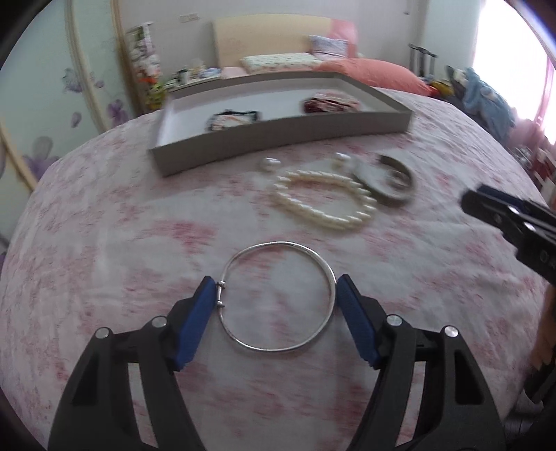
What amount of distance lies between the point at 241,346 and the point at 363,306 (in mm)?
67

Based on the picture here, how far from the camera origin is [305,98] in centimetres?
29.8

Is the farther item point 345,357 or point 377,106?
point 377,106

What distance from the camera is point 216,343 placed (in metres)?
0.102

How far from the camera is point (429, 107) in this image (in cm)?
34.8

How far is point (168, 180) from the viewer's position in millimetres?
183

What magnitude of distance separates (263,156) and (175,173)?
88 millimetres

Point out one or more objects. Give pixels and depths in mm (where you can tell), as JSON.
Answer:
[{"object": "thin silver bangle", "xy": [278, 294]}, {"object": "grey tray", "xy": [278, 134], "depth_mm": 193}, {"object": "floral bedspread", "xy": [104, 226], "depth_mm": 152}, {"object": "pearl bracelet", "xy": [324, 199]}]

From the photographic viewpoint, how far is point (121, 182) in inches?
7.42

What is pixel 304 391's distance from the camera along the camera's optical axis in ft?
0.281

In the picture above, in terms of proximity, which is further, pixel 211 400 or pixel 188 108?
pixel 188 108

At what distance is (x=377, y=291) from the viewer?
119mm

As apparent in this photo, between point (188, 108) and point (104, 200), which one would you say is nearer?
point (104, 200)

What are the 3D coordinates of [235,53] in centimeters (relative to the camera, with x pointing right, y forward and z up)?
(-39.5, 147.5, 160.5)

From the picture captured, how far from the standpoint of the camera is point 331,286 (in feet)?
0.399

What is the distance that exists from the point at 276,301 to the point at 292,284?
14 millimetres

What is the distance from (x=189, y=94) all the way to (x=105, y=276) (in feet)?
1.015

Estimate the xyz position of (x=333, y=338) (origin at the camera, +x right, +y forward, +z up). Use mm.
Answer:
(31, 103, -62)
